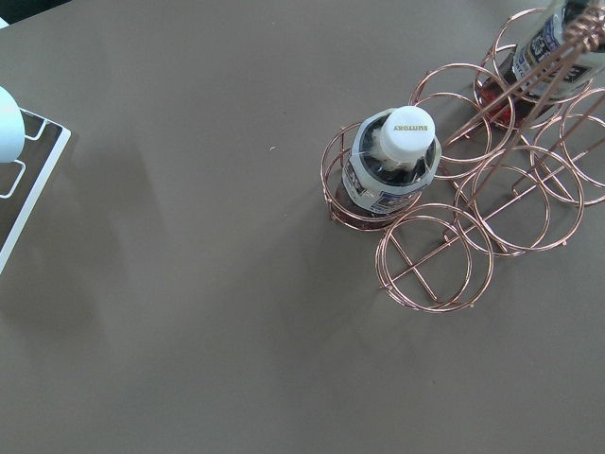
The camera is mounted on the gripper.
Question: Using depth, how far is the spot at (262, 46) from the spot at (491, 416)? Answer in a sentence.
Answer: A straight line from the spot at (262, 46) to the spot at (491, 416) would be 46.4 cm long.

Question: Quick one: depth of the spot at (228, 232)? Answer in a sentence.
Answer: The estimated depth of the spot at (228, 232) from the camera is 47.7 cm.

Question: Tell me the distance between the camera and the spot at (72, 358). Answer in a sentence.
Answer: From the viewpoint of this photo, the spot at (72, 358) is 46.8 cm away.

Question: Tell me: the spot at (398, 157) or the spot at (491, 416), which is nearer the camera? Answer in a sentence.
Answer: The spot at (398, 157) and the spot at (491, 416) differ in depth, and the closer of them is the spot at (398, 157).

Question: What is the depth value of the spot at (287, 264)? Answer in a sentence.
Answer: The spot at (287, 264) is at a depth of 46.8 cm.

